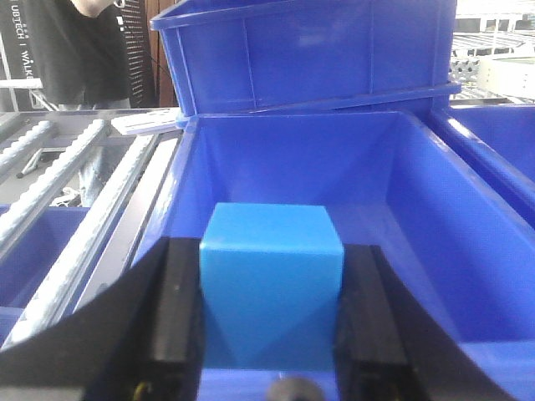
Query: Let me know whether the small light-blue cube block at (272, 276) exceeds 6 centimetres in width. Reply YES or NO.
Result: NO
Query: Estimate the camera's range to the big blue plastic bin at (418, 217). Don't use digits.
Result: Fifty-nine centimetres
